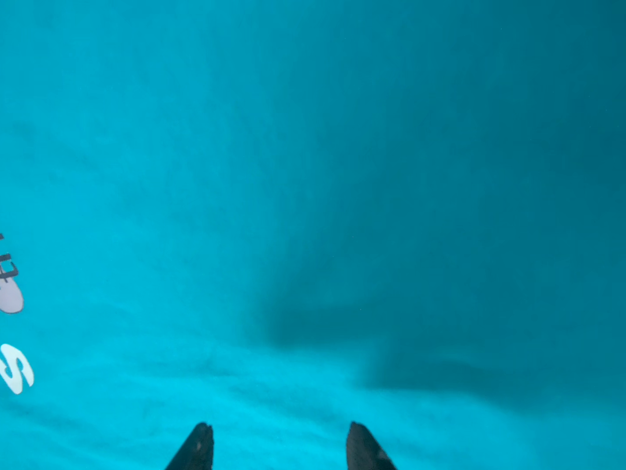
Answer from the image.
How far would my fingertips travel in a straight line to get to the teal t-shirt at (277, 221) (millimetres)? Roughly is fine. 64 millimetres.
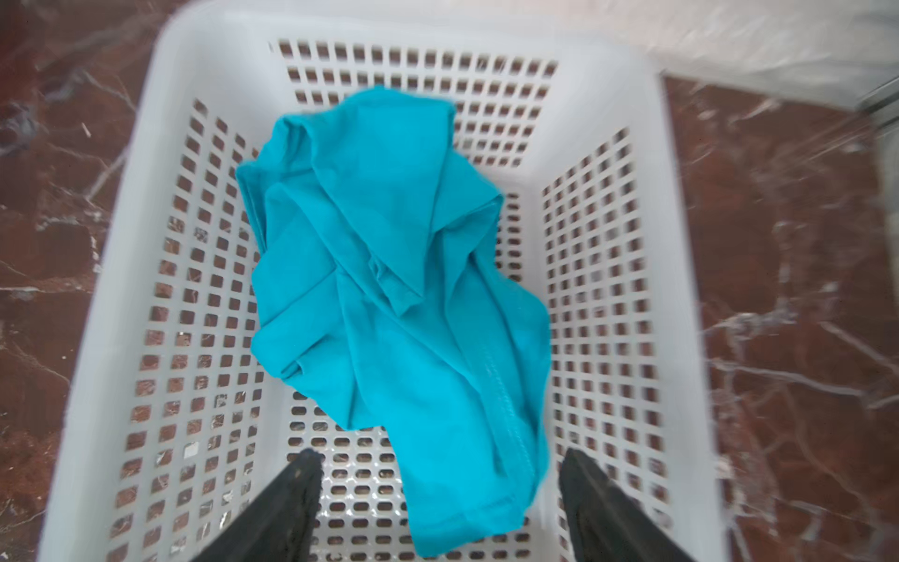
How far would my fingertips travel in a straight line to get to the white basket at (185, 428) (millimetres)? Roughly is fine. 153 millimetres.
